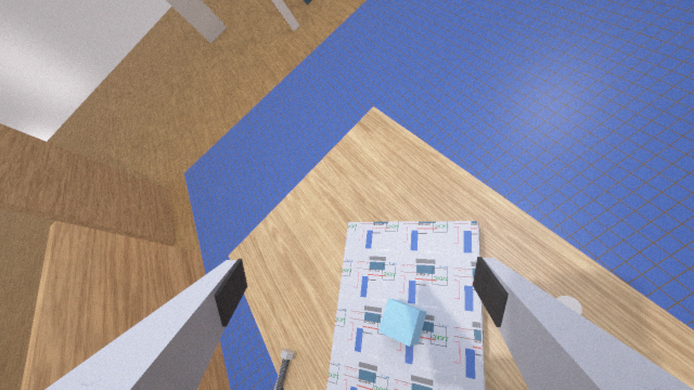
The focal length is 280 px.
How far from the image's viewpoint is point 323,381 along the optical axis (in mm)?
331

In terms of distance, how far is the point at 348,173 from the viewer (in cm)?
42.8

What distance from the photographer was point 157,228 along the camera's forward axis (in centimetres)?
158.2

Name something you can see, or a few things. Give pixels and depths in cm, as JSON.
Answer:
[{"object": "book", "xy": [422, 282], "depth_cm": 29.2}, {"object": "cube", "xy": [402, 322], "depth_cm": 25.7}, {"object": "bolt", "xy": [283, 367], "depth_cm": 34.8}]

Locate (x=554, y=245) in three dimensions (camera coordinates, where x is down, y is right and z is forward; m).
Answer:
(0.050, 0.208, 0.278)

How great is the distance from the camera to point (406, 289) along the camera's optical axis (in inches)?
11.69

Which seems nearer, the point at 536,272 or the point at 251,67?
the point at 536,272

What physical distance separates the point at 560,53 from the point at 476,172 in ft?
0.605

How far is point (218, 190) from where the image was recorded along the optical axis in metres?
0.565

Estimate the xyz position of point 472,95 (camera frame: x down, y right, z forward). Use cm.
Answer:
(-13.6, 17.2, 38.1)

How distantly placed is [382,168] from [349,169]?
54mm

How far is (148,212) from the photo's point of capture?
5.246 ft

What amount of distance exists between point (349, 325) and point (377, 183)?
0.189 m

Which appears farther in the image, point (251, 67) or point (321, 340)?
point (251, 67)

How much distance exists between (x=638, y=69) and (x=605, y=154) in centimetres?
10.7

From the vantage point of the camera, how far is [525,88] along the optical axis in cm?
35.1

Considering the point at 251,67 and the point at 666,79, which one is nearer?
the point at 666,79

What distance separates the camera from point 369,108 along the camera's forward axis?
459mm
